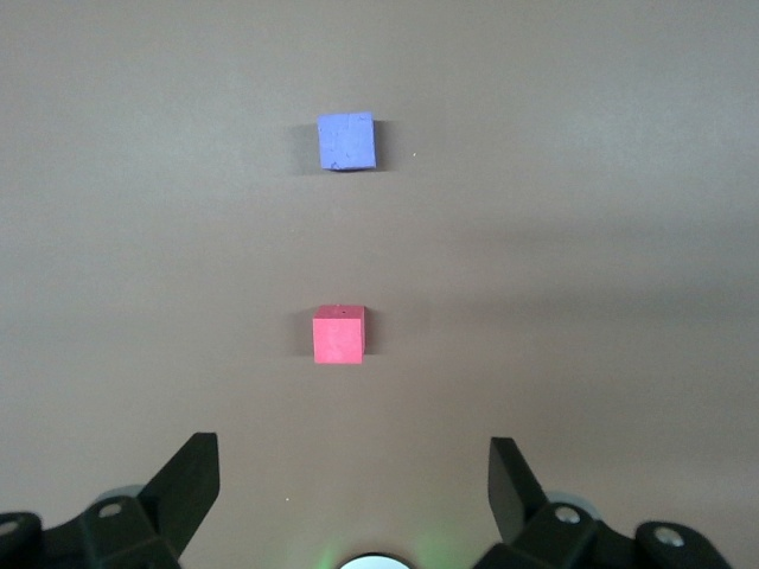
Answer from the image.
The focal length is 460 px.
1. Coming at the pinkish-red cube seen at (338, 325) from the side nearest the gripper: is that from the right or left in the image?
right
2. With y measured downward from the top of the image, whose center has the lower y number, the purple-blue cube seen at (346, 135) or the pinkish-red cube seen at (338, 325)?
the purple-blue cube
